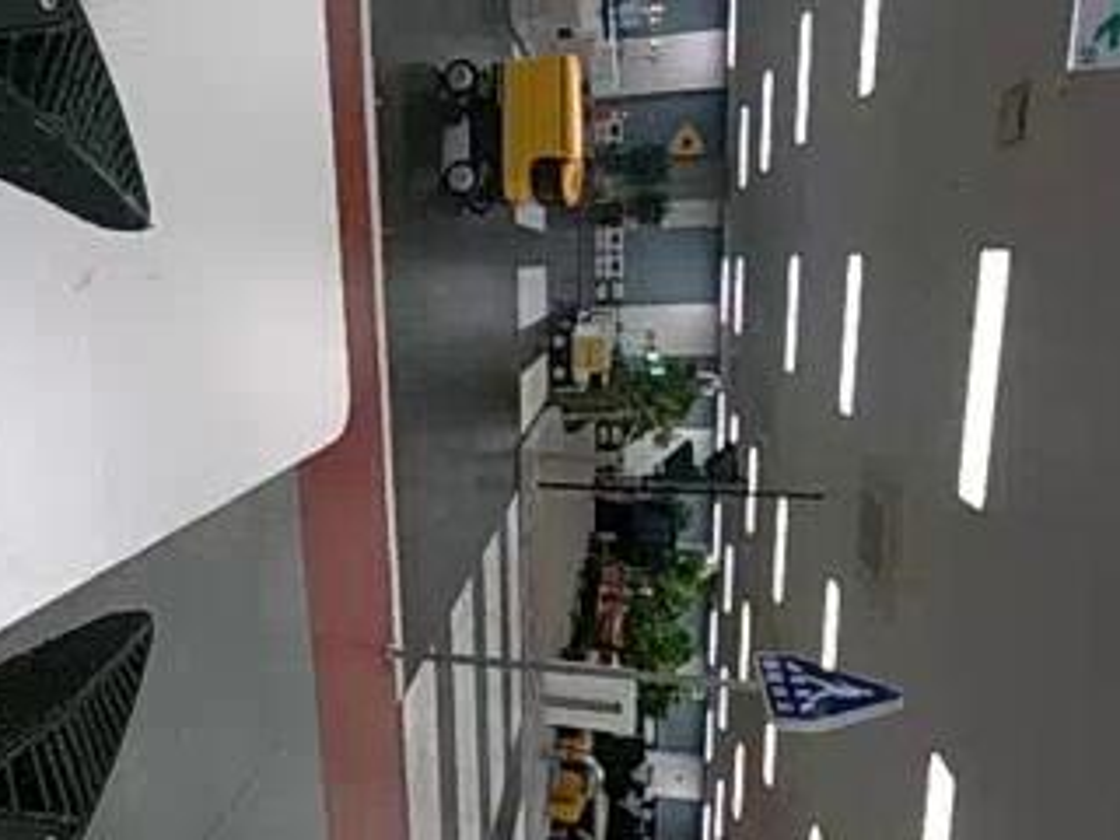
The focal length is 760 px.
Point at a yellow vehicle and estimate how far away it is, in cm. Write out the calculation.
Pixel: (516, 103)
Opposite edges: (513, 65), (518, 202)
Span in the image = sqrt((518 - 513)^2 + (202 - 65)^2) = 137 px
Physical span: about 70.1 cm
Distance = focal length * physical span / span in the image = 760 * 70.1 / 137 = 388.9 cm
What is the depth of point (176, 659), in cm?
186.4
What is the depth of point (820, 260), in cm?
706.7
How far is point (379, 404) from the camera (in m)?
3.301
